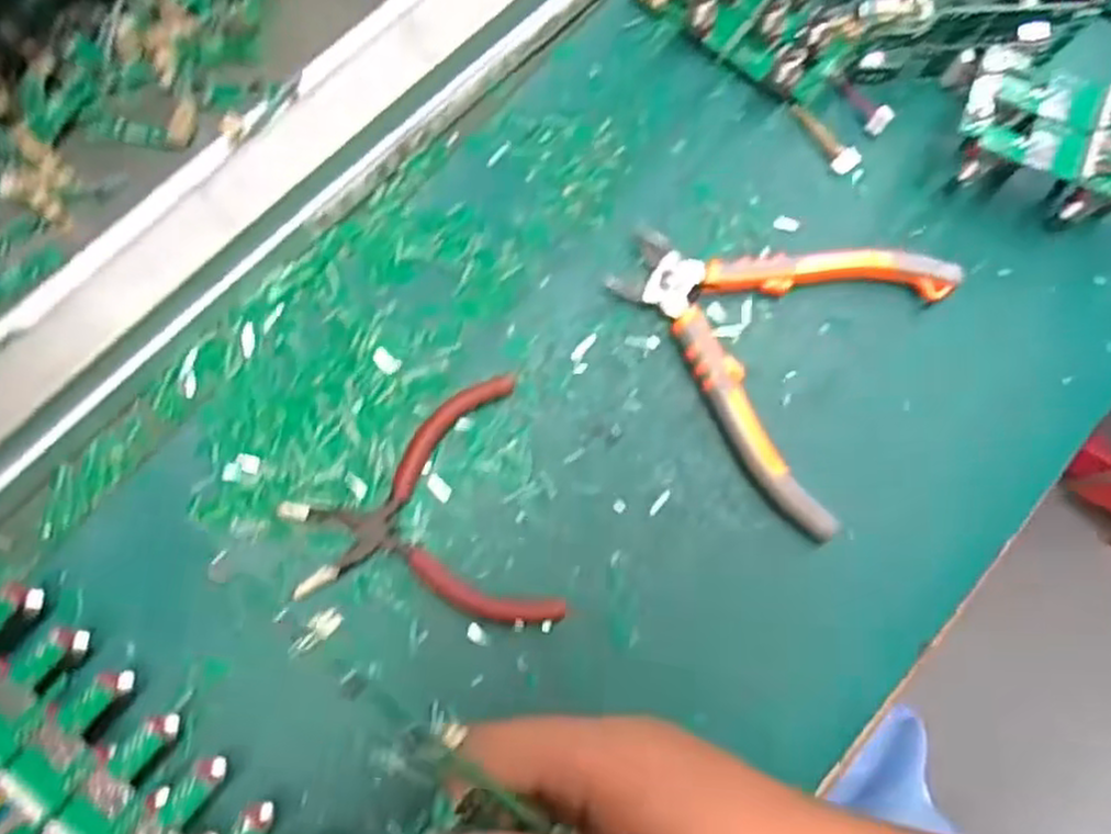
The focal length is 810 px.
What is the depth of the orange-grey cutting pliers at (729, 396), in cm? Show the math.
Opposite edges: (641, 234), (829, 539)
Actual span across the view: about 16.1 cm
Apparent span = sqrt((829 - 641)^2 + (539 - 234)^2) = 358 px
Distance from the camera = focal length * actual span / apparent span = 810 * 16.1 / 358 = 36.4 cm
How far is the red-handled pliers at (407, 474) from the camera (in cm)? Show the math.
Opposite edges: (294, 599), (560, 599)
Actual span across the view: about 11.3 cm
Apparent span = 560 - 294 = 266 px
Distance from the camera = focal length * actual span / apparent span = 810 * 11.3 / 266 = 34.4 cm
